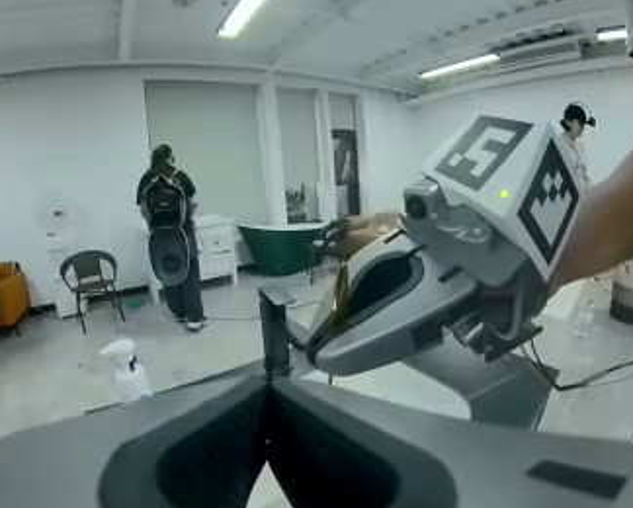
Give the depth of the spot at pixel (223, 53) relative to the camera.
The camera is 3.0m from the spot at pixel (223, 53).

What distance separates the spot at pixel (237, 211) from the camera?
Roughly 3.8m.

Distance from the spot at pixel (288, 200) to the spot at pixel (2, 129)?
I get 3.7m.

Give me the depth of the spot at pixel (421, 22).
Its depth is about 2.8m.

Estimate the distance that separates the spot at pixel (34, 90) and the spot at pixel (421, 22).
About 4.3m apart.

